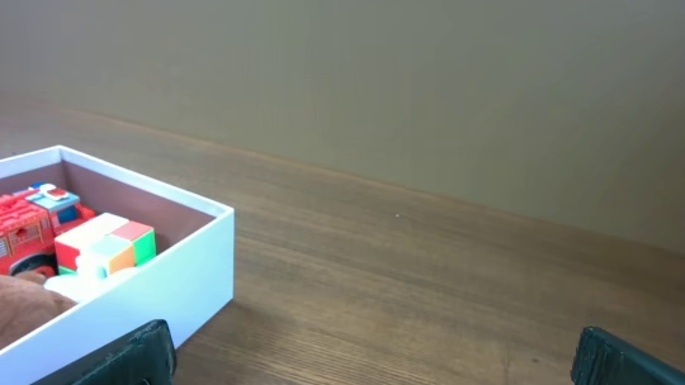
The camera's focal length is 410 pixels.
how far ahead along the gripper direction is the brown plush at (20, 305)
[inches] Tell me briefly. Around 4.2 in forward.
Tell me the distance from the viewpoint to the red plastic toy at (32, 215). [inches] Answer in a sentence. The camera is 12.0 in from the red plastic toy at (32, 215).
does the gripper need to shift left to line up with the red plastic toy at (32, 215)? yes
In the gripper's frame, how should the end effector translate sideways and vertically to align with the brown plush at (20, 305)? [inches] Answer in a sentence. To center the brown plush at (20, 305) on the tool axis, the gripper moves 8.0 in to the left and 3.2 in down.
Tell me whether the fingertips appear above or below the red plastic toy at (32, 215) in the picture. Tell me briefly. The fingertips appear below the red plastic toy at (32, 215) in the picture.
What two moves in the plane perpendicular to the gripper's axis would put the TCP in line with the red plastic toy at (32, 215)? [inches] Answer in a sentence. To center the red plastic toy at (32, 215) on the tool axis, the gripper moves 10.3 in to the left and 2.8 in down.
